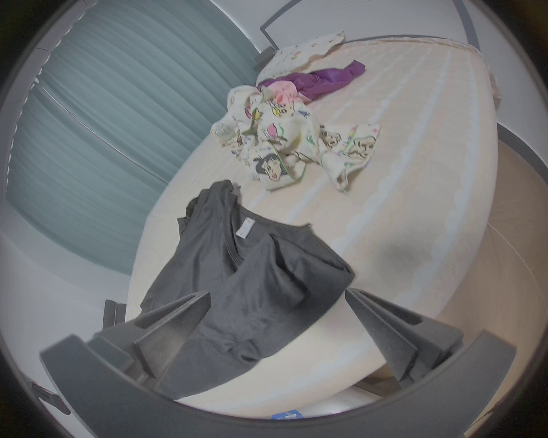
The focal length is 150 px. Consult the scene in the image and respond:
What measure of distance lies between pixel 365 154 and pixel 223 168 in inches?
14.67

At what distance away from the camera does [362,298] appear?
0.233ft

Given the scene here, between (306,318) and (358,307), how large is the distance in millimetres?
58

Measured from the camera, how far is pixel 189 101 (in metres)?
1.053

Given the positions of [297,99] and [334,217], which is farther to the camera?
[297,99]

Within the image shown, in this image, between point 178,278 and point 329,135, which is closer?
point 329,135

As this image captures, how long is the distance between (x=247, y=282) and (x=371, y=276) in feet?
0.390

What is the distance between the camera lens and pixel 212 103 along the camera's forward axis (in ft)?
3.852

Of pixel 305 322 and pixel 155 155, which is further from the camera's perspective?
pixel 155 155

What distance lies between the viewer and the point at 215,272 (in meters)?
0.216

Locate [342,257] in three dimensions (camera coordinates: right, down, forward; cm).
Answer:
(6.4, 3.6, 13.0)

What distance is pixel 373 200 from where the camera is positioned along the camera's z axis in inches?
5.30

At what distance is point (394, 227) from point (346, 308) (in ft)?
0.273

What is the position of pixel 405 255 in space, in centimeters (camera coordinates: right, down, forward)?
(11.1, 3.1, 9.7)

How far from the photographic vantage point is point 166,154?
121.7cm

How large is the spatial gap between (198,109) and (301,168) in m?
1.561

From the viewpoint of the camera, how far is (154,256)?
480 mm

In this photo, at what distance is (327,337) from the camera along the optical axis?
0.335ft

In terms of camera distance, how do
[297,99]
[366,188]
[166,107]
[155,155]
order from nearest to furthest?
[366,188] < [297,99] < [166,107] < [155,155]

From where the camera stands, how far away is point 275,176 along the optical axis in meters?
0.200

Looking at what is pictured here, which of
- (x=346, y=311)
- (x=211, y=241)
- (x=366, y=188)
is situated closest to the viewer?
(x=346, y=311)

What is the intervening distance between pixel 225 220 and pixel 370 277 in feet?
0.681

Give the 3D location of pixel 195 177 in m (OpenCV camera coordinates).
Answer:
(-0.332, -0.178, 0.573)
